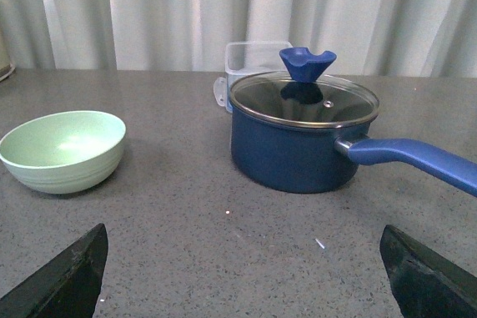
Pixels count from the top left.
<question>Which is horizontally closer to the image's right edge, the dark blue saucepan or the long blue handle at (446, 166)?</question>
<answer>the long blue handle</answer>
<question>Rotating the image by a full turn, which half holds the long blue handle, left or right?</question>
<answer>right</answer>
